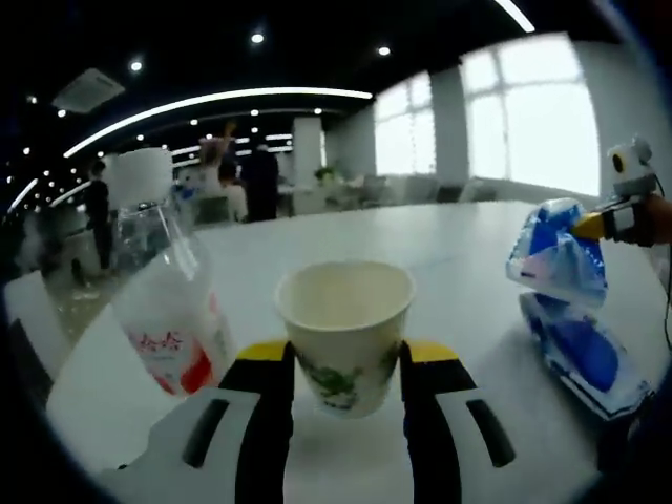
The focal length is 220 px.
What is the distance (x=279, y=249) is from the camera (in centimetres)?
48.8

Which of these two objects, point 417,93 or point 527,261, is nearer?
point 527,261

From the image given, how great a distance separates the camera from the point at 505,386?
118 millimetres

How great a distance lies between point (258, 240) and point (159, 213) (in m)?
0.520

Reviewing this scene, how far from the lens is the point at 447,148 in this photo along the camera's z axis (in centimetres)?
263.4

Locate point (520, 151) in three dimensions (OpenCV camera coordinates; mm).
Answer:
(1868, -1012, 1666)

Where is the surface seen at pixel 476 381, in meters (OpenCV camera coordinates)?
(0.106, 0.109, 0.133)

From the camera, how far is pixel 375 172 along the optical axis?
14.652 ft

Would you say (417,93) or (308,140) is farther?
(308,140)

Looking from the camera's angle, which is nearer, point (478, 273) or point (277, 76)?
point (478, 273)

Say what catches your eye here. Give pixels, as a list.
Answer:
- dark ceiling (315, 41)

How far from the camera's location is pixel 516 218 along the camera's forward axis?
744 millimetres

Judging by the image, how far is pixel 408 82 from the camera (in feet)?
9.577

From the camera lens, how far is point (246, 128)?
189.33 inches

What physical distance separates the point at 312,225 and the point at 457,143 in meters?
2.693

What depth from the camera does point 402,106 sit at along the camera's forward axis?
326.2 cm

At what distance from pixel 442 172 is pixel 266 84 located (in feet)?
11.183

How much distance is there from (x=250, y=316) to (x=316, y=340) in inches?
7.75
